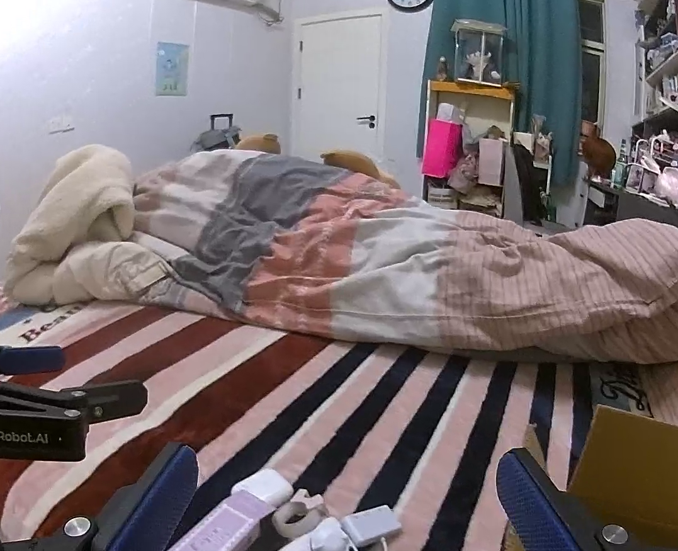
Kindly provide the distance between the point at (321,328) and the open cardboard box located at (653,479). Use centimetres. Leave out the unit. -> 49.1
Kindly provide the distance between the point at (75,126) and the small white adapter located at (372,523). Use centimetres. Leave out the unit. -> 245.6
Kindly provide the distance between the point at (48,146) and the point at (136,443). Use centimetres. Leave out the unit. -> 216.3
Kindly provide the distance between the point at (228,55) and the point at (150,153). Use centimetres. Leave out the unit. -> 105.3
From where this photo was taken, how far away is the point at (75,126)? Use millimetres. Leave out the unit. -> 1788
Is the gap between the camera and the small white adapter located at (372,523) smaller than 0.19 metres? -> no
